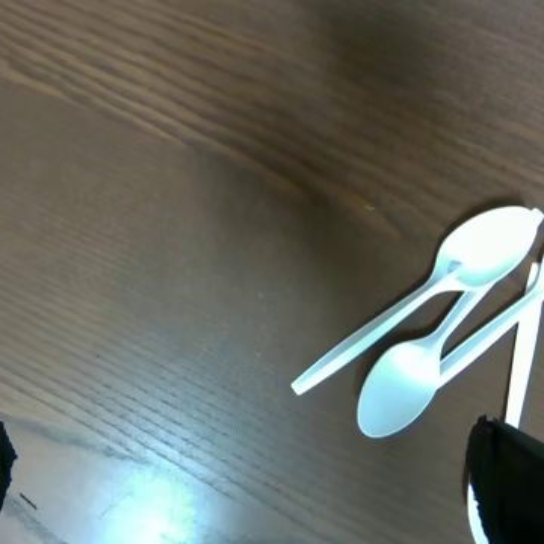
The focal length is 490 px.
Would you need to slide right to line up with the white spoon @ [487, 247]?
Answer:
Yes
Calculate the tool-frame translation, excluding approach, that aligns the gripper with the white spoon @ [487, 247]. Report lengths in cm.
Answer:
right 15.0, down 4.1
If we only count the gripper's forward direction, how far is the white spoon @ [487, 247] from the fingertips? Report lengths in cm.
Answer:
19.5
